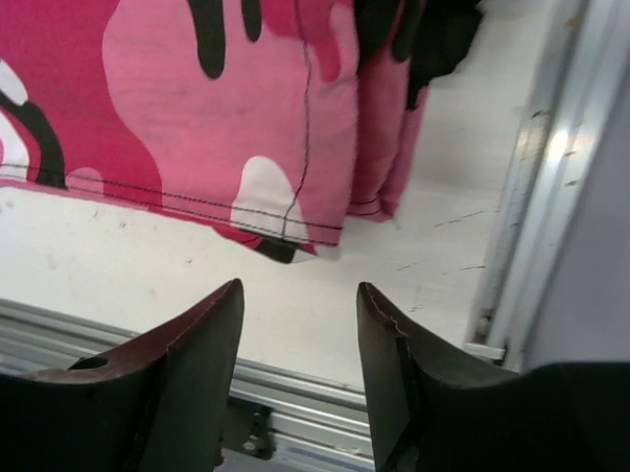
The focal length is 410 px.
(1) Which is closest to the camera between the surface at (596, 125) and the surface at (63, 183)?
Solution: The surface at (596, 125)
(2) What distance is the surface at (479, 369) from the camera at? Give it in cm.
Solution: 7.1 cm
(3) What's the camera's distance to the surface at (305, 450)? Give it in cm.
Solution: 35.5 cm
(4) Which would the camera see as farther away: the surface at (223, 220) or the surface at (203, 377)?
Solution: The surface at (223, 220)
